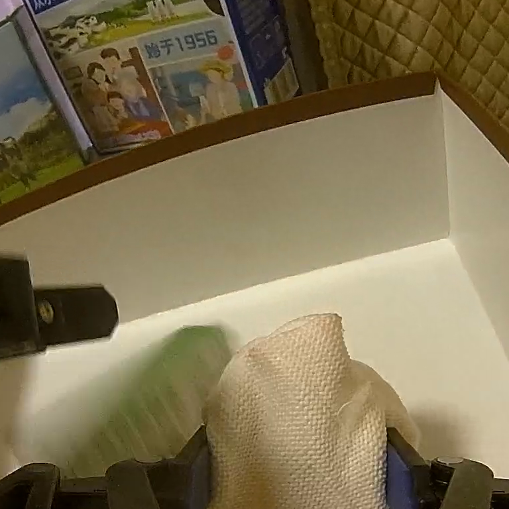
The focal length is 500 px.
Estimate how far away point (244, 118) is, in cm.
23.5
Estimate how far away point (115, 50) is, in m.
0.398
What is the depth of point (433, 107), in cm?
23.7
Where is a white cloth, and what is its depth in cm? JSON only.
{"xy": [297, 418], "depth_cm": 11.7}
